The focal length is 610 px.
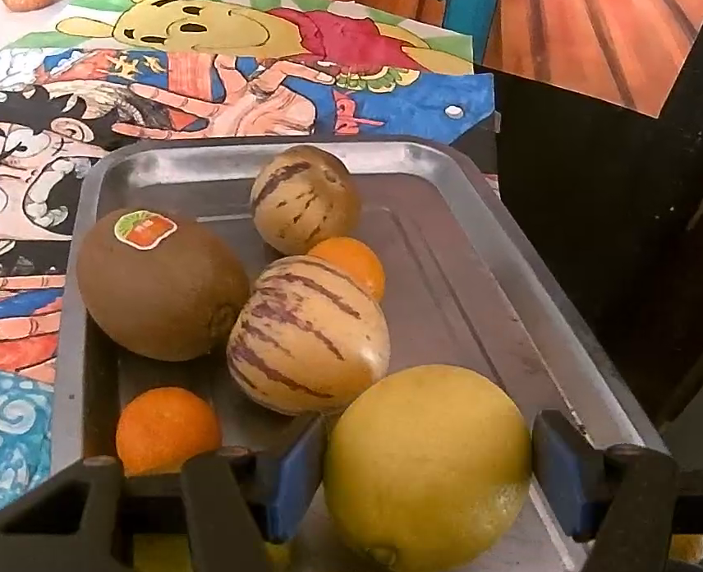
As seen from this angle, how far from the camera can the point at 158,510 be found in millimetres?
94

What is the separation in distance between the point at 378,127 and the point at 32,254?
0.206 metres

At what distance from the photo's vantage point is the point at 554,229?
96.0 centimetres

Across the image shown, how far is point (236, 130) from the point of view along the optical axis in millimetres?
341

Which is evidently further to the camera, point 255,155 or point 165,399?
point 255,155

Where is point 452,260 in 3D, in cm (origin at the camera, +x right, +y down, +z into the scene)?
(4.6, -1.2, 28.0)

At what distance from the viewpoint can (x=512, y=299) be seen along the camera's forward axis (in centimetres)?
26.2

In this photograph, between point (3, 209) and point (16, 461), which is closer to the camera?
point (16, 461)

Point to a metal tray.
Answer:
(261, 150)

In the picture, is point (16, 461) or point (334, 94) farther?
point (334, 94)

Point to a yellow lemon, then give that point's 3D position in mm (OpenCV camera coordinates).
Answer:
(429, 468), at (16, 38, 123)

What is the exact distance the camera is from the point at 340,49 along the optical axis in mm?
485

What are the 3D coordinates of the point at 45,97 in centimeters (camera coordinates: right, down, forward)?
(-19.9, -11.7, 34.2)

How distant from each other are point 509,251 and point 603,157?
694 mm

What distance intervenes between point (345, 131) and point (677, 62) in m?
0.661

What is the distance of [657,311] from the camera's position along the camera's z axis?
3.149 ft

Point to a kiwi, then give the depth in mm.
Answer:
(162, 283), 188 mm

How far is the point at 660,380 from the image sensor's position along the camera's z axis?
2.931 ft

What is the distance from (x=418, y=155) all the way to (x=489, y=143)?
0.162 feet

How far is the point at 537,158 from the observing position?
0.881m
